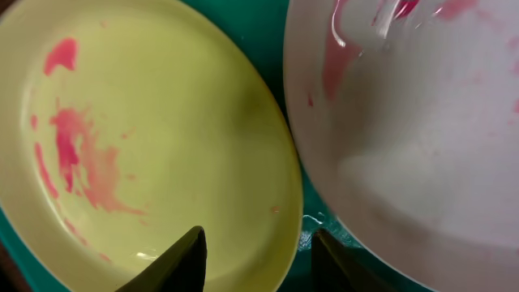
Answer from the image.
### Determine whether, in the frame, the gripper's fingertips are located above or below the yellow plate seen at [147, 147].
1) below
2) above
1

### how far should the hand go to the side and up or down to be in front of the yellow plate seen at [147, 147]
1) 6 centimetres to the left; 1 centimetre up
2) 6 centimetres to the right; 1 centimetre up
1

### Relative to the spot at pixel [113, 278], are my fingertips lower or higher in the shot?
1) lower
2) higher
2

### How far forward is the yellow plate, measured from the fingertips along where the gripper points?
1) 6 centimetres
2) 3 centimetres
1

